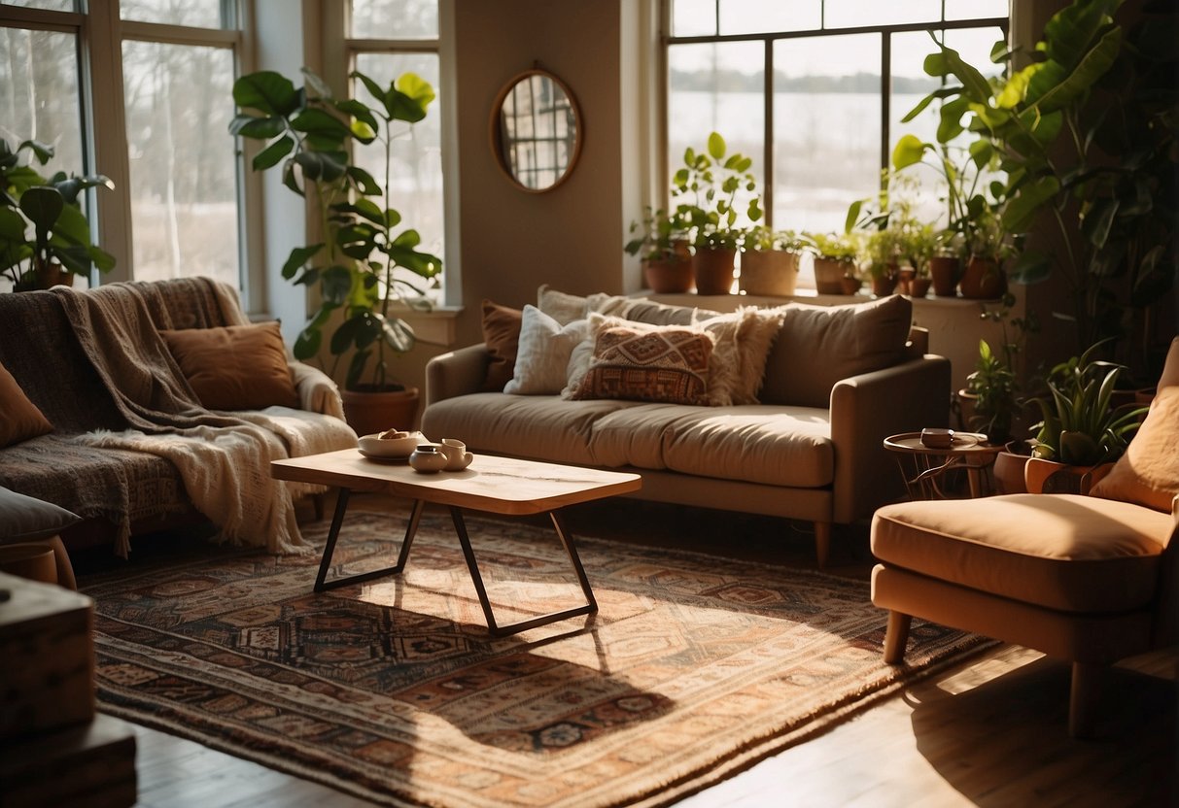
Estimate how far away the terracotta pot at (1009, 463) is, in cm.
423.0
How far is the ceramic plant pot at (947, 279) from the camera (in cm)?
561.7
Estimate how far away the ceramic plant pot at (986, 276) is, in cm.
551.6
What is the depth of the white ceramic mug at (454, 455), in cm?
416.4
